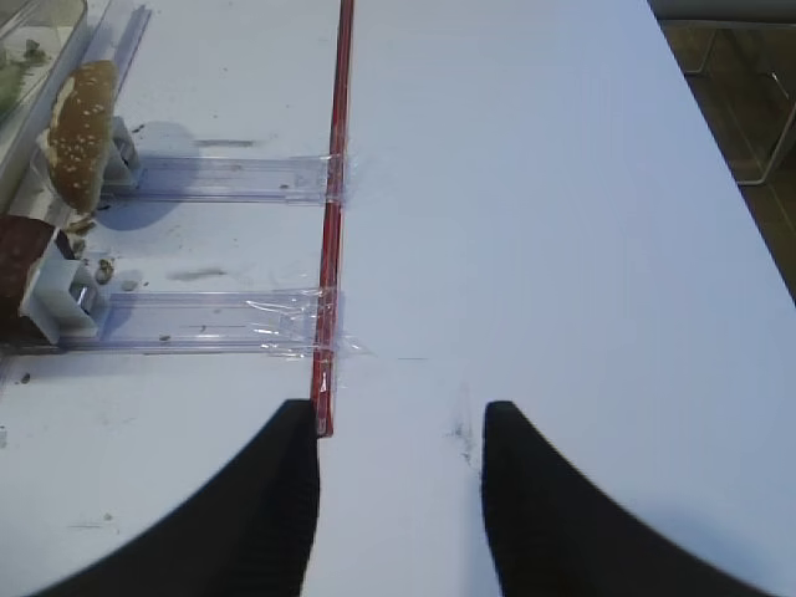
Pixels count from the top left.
Q1. hand lined up w/ the red strip located at (333,225) to within 1.6 inches? Yes or no?
A1. No.

Q2. how far forward must the claw go to be level with the red strip located at (333,225)
Report lengths in inches. Roughly is fine.
A2. Approximately 10 inches.

